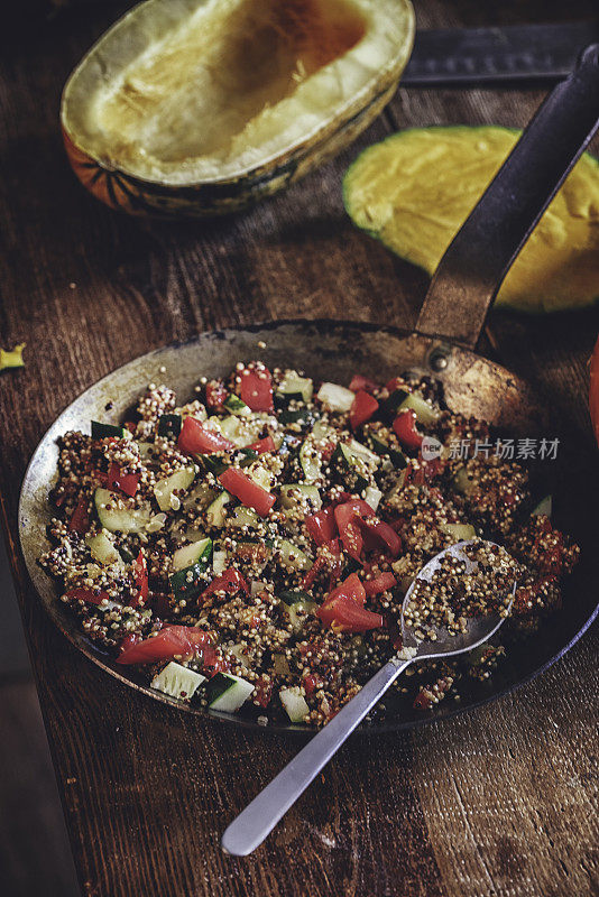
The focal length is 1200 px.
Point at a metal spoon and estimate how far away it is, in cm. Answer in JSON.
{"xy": [353, 717], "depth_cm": 47.4}
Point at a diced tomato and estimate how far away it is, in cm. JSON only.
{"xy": [166, 645], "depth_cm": 49.8}
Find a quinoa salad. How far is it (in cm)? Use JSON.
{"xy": [286, 541], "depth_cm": 53.7}
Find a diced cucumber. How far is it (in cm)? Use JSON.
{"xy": [191, 572], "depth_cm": 52.3}
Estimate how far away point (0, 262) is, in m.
0.701
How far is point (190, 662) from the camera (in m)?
0.502
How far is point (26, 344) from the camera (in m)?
0.660
